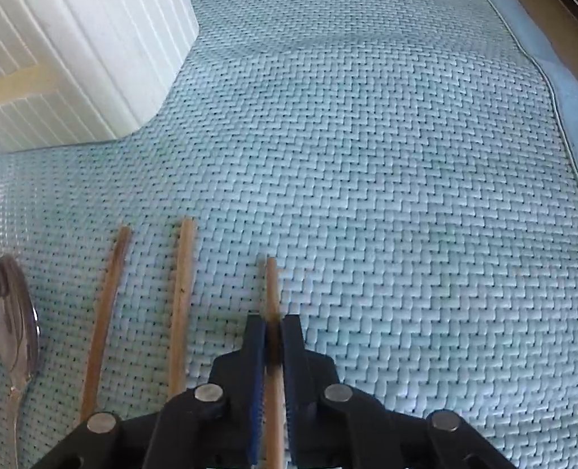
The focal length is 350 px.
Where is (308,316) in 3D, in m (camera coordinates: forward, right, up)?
(0.132, 0.008, -0.032)

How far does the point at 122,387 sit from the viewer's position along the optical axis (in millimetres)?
125

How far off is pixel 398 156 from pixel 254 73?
10.1 centimetres

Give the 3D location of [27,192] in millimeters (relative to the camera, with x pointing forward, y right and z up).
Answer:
(180, -170, 27)

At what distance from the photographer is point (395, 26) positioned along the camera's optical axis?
205mm

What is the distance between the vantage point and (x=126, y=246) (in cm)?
15.2

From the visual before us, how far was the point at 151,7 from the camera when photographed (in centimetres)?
14.9

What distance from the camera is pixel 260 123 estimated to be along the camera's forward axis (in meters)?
0.176

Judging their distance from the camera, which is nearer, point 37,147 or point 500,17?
point 37,147

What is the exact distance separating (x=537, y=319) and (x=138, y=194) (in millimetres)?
197

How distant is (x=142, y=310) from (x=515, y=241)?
0.169 metres

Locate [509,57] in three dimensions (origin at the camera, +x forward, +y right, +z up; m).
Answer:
(0.183, 0.156, 0.122)

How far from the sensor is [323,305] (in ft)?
0.436

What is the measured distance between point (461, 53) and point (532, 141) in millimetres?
76

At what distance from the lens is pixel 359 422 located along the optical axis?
0.210 feet

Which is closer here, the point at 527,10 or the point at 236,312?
the point at 236,312

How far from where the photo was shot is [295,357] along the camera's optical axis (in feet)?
0.299

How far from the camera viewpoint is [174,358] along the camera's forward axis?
0.126 m

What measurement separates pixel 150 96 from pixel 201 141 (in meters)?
0.043

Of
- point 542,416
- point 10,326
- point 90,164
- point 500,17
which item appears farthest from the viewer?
point 500,17

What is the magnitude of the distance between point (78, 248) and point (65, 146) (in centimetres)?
8.5

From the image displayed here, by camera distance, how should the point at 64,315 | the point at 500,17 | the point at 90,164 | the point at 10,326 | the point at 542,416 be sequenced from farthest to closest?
the point at 500,17
the point at 90,164
the point at 64,315
the point at 10,326
the point at 542,416

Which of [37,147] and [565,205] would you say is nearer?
[565,205]
